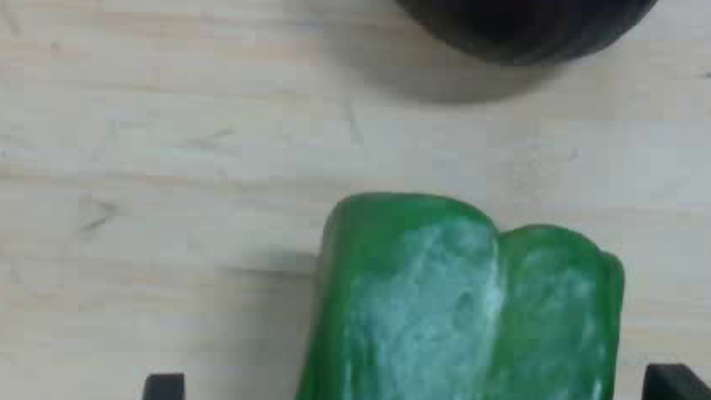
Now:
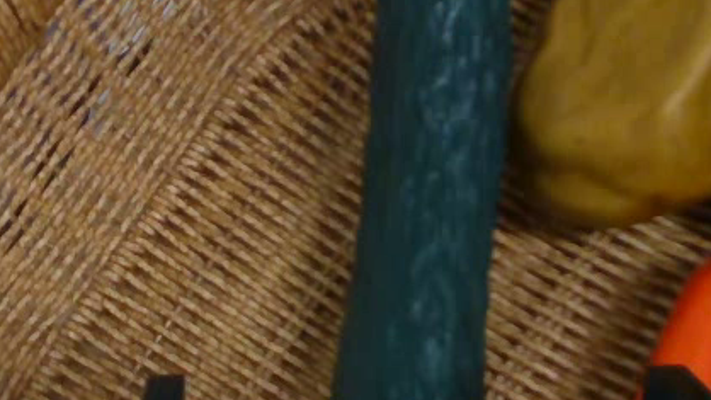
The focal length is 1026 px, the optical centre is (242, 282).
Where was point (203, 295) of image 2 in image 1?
out of view
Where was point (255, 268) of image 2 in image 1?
out of view
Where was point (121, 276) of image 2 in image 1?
out of view
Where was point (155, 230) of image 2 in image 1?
out of view
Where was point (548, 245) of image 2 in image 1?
out of view
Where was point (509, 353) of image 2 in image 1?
out of view
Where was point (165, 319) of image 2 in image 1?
out of view
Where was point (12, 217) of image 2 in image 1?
out of view
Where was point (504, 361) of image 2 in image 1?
out of view
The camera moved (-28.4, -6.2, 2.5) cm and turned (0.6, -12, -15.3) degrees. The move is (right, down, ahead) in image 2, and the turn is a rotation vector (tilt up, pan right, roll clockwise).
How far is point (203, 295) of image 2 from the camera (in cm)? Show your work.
In image 1: out of view, so can't triangulate
Depth by eye: about 31.0 cm
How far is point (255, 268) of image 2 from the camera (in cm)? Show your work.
In image 1: out of view, so can't triangulate
Depth by eye: about 31.0 cm
